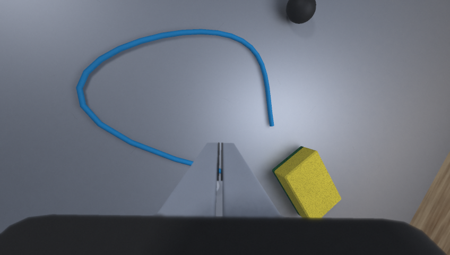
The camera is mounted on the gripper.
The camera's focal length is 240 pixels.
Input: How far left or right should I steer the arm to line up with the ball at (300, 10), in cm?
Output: Should be 10.4 centimeters right.
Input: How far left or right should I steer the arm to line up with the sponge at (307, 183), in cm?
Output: Should be 12.5 centimeters right.
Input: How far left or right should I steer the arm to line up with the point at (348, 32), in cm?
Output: Should be 20.7 centimeters right.
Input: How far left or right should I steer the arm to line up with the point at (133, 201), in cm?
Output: Should be 11.3 centimeters left.
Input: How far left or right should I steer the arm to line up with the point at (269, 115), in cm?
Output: Should be 7.1 centimeters right.
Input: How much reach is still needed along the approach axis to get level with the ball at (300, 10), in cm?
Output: About 20.6 centimeters, forward only.
